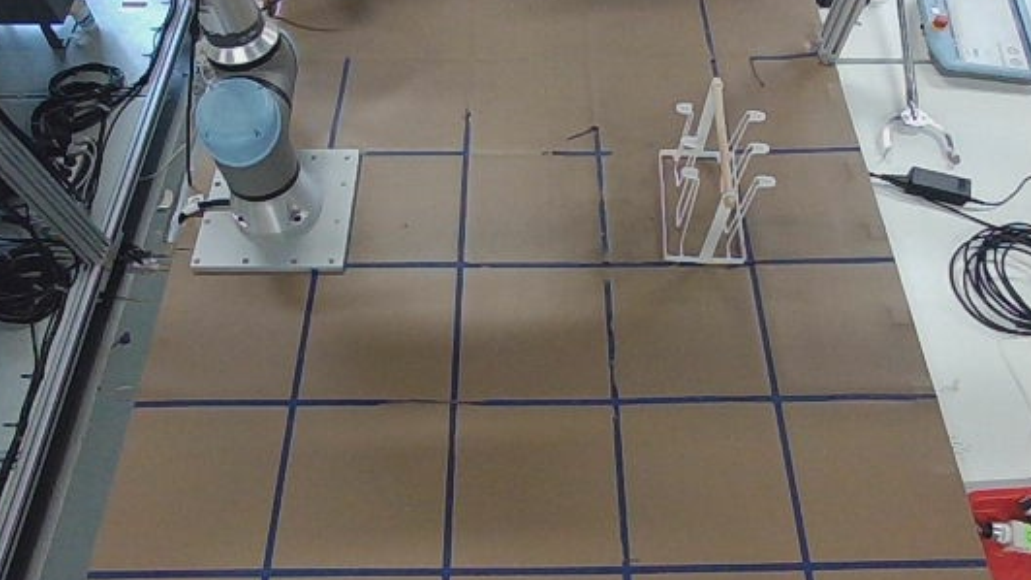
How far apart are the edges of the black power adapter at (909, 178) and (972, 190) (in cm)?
11.0
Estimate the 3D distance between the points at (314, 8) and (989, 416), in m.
1.44
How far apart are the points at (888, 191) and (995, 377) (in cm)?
38.5
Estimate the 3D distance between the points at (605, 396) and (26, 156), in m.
1.50
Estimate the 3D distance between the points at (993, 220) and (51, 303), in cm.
218.3
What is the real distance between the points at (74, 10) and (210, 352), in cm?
192.0
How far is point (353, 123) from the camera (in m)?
1.34
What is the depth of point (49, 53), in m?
2.35
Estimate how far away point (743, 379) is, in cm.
107.5
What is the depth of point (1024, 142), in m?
1.40
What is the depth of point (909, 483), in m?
0.99
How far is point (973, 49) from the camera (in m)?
1.49
